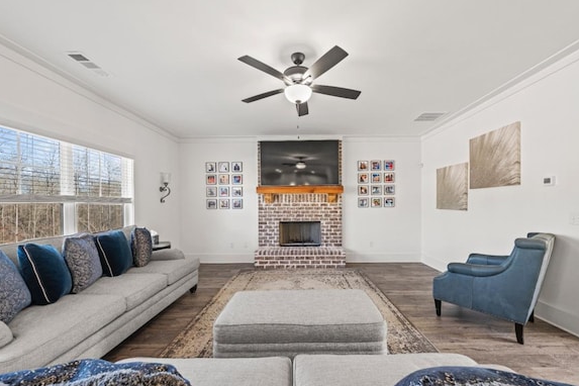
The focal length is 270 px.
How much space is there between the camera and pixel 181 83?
3071mm

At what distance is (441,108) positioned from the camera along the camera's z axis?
12.7ft

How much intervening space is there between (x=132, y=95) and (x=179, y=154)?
90.8 inches

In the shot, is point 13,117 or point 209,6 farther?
point 13,117

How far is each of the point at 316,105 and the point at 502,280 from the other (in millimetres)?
2933

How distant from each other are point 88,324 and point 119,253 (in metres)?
1.18

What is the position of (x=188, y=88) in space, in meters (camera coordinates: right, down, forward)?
(-1.18, -1.23, 3.21)

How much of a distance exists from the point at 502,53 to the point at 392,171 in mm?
3208

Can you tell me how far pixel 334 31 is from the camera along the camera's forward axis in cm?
214

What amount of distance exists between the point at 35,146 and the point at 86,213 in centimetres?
93

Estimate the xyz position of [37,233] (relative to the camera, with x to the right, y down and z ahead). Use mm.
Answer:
(-2477, 409, 2703)

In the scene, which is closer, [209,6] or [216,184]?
[209,6]

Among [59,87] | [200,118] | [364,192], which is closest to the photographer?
[59,87]

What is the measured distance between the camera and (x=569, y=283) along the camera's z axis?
2.42m

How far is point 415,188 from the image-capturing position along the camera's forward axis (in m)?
5.47

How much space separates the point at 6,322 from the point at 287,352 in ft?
5.80

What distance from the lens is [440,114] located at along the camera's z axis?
4153 mm

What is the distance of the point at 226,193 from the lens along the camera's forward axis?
564cm

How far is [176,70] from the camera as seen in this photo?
277cm

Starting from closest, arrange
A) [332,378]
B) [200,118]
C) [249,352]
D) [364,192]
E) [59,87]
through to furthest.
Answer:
[332,378] < [249,352] < [59,87] < [200,118] < [364,192]

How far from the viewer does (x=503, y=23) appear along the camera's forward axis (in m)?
2.00

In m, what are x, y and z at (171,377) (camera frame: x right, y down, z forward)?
(-0.25, 0.40, 0.58)

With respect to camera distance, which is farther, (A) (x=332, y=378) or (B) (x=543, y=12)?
(B) (x=543, y=12)
